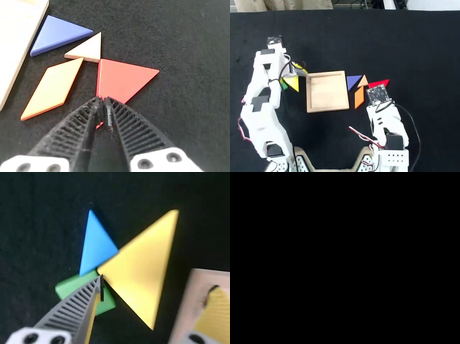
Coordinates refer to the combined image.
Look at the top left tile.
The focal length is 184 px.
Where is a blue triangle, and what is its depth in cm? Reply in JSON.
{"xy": [56, 33], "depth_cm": 17.6}
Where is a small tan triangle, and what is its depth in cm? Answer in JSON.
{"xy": [87, 50], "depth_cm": 18.2}
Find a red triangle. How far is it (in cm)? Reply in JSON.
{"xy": [120, 80], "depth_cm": 17.9}
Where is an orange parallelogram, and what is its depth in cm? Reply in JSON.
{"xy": [52, 86], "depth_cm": 15.7}
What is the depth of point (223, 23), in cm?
27.9
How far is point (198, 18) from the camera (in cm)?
26.4
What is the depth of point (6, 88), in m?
0.148
